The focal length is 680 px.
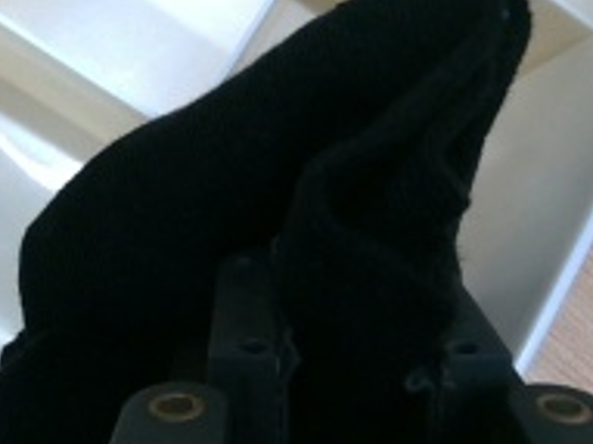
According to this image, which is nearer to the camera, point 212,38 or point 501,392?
point 501,392

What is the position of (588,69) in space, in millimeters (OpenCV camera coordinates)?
(56, -29, 133)

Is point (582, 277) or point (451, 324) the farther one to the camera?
point (582, 277)

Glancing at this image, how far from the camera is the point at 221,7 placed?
171 mm

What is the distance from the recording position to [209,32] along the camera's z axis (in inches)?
6.67

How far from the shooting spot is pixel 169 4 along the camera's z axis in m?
0.168

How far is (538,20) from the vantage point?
144 millimetres

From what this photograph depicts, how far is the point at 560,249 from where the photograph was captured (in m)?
0.103

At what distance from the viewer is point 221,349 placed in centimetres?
7.4

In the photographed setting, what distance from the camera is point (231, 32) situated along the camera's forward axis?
0.560 feet

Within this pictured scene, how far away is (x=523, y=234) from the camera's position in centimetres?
11.8

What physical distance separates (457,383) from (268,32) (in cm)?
11.9

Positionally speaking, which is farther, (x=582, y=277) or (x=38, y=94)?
(x=582, y=277)

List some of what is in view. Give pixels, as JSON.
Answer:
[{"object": "black cloth", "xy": [296, 197]}]

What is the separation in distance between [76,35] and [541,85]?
0.108 m

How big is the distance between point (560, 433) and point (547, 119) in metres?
0.085

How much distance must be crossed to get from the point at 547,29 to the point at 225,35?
0.075 meters

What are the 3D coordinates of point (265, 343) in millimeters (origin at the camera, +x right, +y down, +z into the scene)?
(-4, 14, 76)
